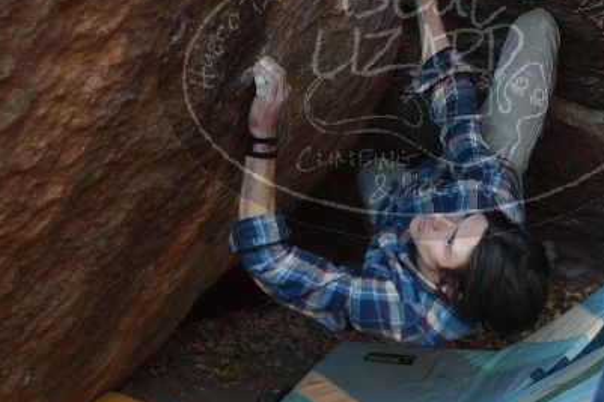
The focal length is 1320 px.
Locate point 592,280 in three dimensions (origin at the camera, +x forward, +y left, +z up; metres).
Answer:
(3.86, -0.86, -0.24)

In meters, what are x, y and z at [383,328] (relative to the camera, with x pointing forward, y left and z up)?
(2.88, -0.18, -0.28)

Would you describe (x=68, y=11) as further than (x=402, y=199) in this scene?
No

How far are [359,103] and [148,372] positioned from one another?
894 mm

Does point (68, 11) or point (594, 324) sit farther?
point (594, 324)

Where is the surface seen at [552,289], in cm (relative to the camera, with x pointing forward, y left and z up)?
(385, -74, -26)

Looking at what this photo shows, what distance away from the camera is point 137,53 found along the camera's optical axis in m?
2.35

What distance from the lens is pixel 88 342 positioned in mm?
2863

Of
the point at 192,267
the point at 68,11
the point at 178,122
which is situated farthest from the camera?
the point at 192,267

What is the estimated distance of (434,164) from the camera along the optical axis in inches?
125

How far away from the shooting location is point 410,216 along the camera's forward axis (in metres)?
3.03

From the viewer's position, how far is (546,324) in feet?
11.8

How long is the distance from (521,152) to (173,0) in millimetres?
1164

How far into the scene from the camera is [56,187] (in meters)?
2.41

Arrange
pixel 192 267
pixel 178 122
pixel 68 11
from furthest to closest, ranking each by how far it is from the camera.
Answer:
pixel 192 267 → pixel 178 122 → pixel 68 11

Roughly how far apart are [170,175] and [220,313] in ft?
4.08

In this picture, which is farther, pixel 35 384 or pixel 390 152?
pixel 390 152

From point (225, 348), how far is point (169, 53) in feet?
4.83

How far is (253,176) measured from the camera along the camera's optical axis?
9.00 ft

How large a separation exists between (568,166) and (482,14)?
569 mm

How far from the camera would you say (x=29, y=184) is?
7.72ft

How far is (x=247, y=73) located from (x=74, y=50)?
49 cm

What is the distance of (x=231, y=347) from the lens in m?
3.72
